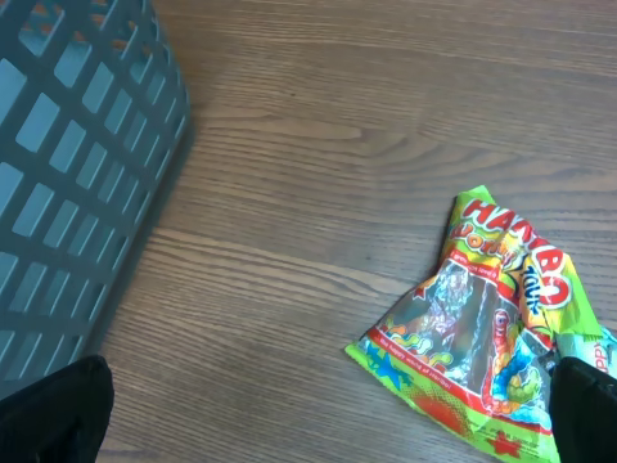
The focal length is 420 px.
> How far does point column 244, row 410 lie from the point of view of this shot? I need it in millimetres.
About 303 millimetres.
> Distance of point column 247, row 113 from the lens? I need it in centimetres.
About 38.2 centimetres.
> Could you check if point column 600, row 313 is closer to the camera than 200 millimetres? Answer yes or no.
No.
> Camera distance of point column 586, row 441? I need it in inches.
About 2.5 inches.
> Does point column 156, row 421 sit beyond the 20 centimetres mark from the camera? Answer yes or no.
Yes.
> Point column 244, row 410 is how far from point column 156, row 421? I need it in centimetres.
About 6.7 centimetres.
